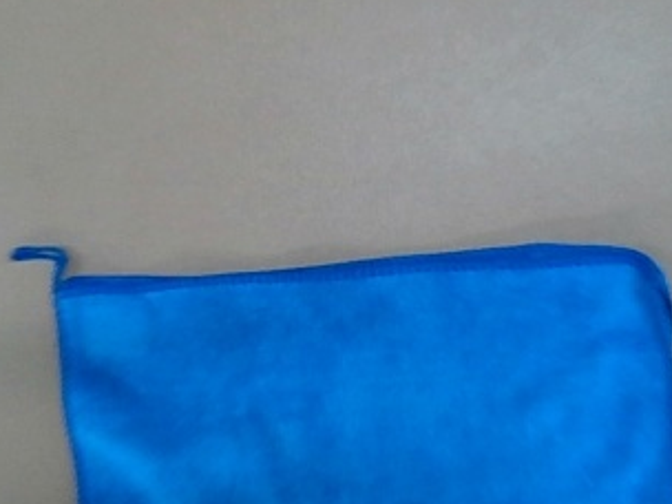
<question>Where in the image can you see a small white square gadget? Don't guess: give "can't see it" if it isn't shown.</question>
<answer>can't see it</answer>
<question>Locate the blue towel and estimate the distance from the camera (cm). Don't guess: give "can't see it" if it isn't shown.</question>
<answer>(372, 412), 40.2 centimeters</answer>
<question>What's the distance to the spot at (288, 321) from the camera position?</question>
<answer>Roughly 40.4 centimeters from the viewpoint.</answer>
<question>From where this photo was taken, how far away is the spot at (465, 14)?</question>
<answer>Estimated at 38.5 centimeters.</answer>
